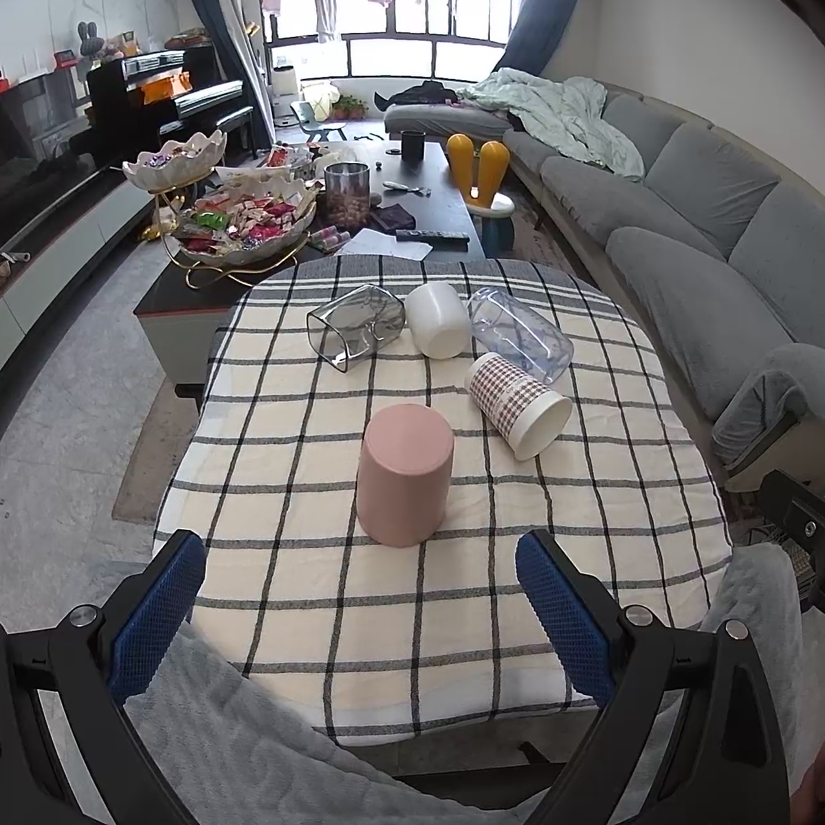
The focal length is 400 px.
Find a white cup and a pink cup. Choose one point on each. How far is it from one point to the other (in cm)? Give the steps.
White cup: at (437, 319), depth: about 40.1 cm
Pink cup: at (406, 475), depth: about 23.9 cm
Difference across the image: about 14.9 cm
Depth difference = 40.1 - 23.9 = 16.2 cm
Distance = sqrt(difference across the image^2 + depth difference^2) = sqrt(14.9^2 + 16.2^2) = 22.0 cm
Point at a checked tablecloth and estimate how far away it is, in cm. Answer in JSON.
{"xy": [301, 586], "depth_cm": 29.7}
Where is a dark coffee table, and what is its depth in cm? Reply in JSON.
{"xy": [439, 210], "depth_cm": 89.3}
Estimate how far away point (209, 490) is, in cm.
35.0
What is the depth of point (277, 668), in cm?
25.7
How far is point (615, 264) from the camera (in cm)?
97.0
